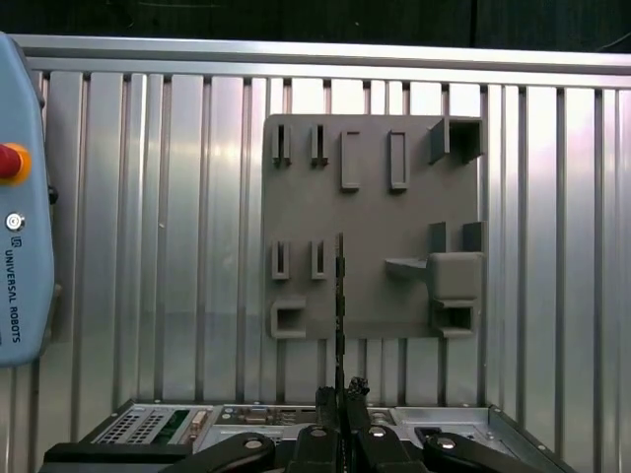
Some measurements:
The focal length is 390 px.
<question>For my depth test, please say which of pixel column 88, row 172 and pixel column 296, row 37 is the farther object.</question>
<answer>pixel column 296, row 37</answer>
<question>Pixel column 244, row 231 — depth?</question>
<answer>38.1cm</answer>
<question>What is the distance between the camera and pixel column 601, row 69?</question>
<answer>39.8cm</answer>
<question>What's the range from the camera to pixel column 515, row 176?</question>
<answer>39.0cm</answer>
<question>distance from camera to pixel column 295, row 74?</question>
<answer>38.5cm</answer>
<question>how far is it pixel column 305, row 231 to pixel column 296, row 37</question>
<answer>100.5cm</answer>
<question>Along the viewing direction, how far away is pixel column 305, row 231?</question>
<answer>37.7cm</answer>
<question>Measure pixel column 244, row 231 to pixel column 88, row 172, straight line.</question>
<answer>16.2cm</answer>
